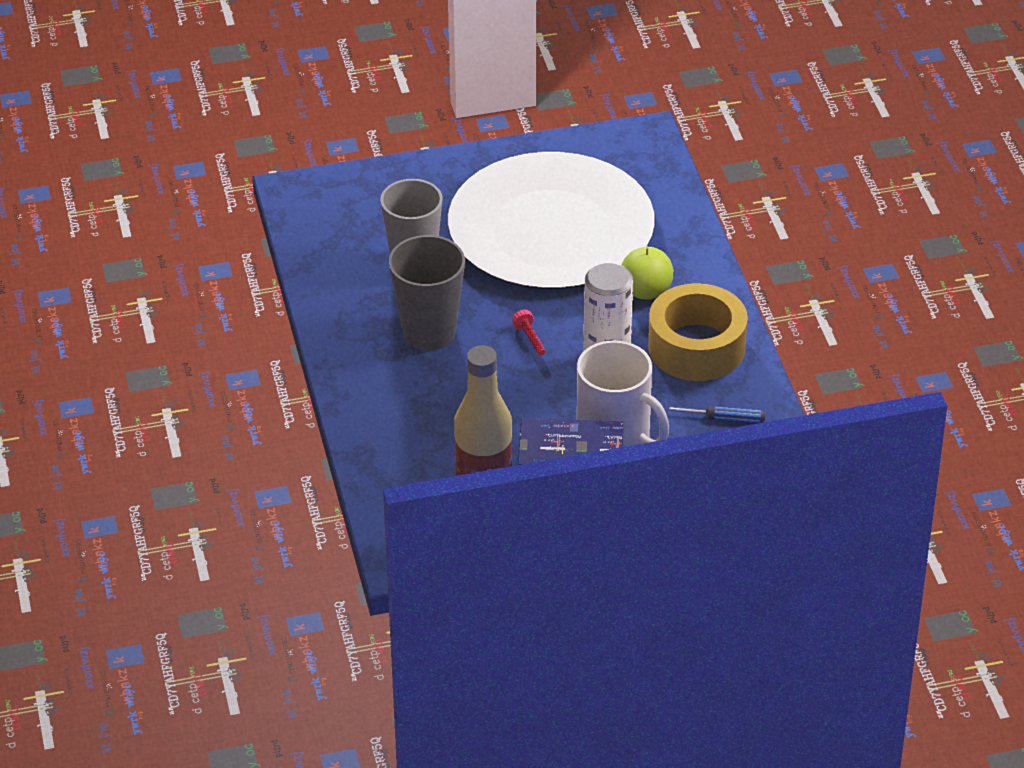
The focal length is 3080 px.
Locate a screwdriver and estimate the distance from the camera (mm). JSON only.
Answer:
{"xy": [728, 414], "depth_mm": 3394}

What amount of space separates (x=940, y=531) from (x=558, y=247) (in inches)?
37.13

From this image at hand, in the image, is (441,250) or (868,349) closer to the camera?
(441,250)

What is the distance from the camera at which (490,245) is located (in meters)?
3.606

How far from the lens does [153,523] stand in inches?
169.52

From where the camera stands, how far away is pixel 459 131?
16.157ft

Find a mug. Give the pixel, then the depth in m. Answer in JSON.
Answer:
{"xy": [619, 390], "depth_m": 3.283}

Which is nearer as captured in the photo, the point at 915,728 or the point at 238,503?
the point at 915,728

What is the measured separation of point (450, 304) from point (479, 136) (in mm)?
1506

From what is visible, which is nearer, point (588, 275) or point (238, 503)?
point (588, 275)

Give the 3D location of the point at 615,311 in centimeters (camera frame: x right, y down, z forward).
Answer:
(11.4, -8.0, 337.8)

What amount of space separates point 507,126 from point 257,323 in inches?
23.40

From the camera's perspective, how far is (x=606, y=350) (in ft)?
10.972

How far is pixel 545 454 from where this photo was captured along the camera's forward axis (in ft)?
10.634

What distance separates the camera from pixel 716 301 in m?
3.482

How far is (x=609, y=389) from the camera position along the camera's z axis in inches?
133.31

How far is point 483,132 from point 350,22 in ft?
1.202

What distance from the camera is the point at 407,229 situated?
3.501 meters

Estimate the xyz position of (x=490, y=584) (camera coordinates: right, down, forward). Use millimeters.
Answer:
(-21, 192, 2949)
